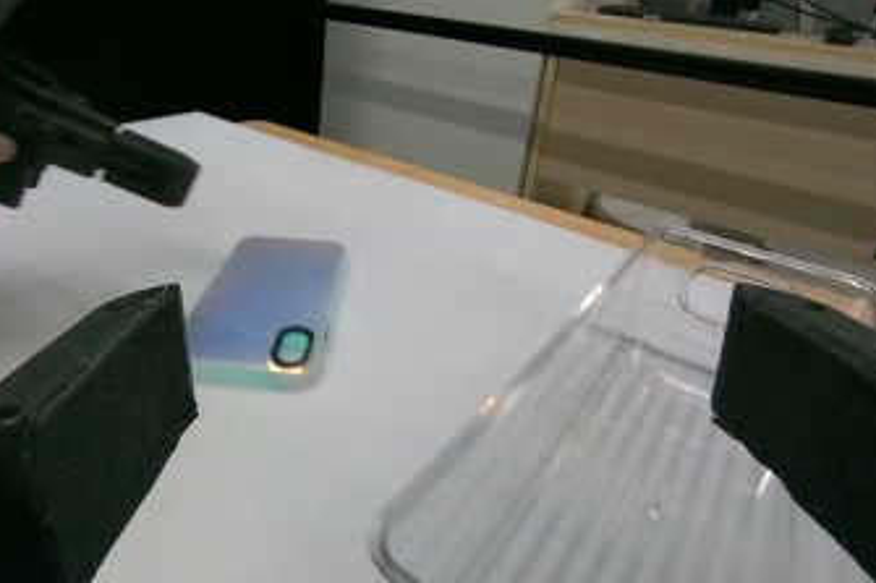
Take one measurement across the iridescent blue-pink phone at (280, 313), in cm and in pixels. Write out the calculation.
Real size ≈ 7.7 cm
Endpoints: (195, 306), (333, 318)
Size in pixels = sqrt((333 - 195)^2 + (318 - 306)^2) = 139 px
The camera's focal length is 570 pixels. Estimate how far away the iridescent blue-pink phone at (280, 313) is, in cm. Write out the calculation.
Depth = focal length * real size / size in pixels = 570 * 7.7 / 139 = 31.6 cm
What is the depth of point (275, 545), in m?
0.20
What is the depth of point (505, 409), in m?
0.17
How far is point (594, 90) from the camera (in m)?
1.44
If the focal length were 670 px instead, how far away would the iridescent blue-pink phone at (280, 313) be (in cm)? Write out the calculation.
Depth = focal length * real size / size in pixels = 670 * 7.7 / 139 = 37.1 cm
